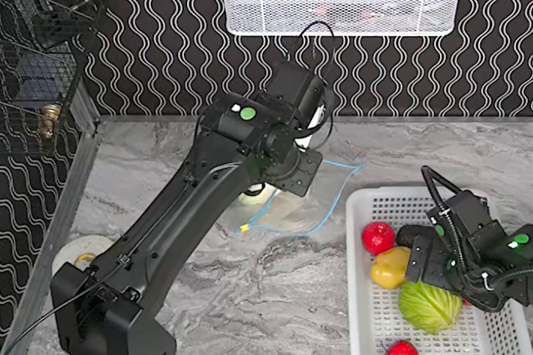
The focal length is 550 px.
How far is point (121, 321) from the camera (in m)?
0.449
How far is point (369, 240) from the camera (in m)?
0.973
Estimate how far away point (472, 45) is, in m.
1.128
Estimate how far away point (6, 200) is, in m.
0.959
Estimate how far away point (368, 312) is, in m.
0.934
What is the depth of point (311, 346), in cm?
90.5
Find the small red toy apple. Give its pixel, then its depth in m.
(379, 238), 0.971 m
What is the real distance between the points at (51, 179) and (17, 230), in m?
0.165
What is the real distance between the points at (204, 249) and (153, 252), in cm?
54.8
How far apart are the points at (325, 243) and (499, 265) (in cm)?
46.8
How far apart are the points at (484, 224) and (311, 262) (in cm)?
41.5
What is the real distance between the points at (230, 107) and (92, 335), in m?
0.256
